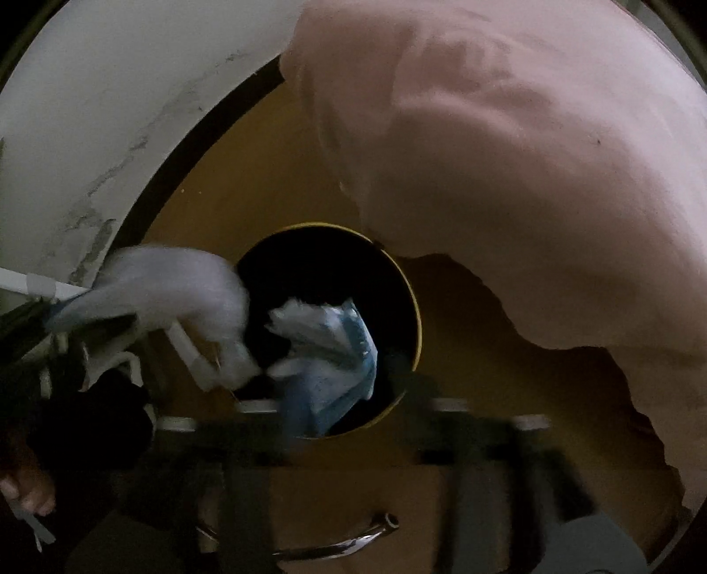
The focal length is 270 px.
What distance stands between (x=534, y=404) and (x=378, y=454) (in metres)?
0.32

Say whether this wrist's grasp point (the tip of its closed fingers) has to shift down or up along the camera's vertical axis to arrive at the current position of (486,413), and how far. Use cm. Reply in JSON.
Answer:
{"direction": "down", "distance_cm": 19.9}

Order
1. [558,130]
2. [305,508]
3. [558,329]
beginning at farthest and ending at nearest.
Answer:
[305,508], [558,329], [558,130]

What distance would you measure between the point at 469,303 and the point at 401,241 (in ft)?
0.82

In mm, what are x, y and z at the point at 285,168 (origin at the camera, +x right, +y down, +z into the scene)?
(-175, -295, 603)

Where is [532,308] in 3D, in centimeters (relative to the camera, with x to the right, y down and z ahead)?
(16.6, 2.0, 21.9)

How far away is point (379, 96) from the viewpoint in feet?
0.54

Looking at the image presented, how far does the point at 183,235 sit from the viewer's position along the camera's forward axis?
0.63 m

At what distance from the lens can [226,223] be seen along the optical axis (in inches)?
23.91

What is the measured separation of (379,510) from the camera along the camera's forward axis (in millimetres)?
440

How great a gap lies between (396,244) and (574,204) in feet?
0.69

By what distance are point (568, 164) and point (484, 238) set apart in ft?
0.32

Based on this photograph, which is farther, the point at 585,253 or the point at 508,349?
the point at 508,349

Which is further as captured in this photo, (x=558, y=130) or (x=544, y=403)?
(x=544, y=403)

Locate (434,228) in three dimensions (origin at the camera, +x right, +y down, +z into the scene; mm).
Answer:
(71, -55, 238)

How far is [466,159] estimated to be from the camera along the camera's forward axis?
0.14m

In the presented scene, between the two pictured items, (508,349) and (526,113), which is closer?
(526,113)

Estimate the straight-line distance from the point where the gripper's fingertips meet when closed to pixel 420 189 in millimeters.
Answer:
140

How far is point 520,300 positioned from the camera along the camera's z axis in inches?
8.92

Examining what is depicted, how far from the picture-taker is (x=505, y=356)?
1.457ft

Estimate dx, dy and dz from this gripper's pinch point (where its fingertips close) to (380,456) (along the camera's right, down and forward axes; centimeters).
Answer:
(4.4, 29.8, 33.4)

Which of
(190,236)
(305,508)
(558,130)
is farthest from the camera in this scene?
(190,236)

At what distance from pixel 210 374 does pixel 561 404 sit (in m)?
0.75

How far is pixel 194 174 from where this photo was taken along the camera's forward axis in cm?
67.1

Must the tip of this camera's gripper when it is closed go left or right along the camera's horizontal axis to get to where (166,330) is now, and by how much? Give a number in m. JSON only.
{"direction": "left", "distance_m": 0.493}

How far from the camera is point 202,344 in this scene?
1.860 feet
